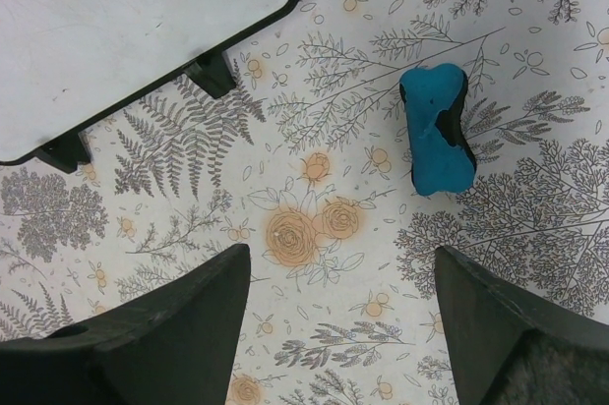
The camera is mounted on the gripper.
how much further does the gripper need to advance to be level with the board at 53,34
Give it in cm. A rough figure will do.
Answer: 15 cm
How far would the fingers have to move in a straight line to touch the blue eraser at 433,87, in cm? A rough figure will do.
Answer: 13 cm
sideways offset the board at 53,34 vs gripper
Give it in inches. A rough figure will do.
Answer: 7 in to the left
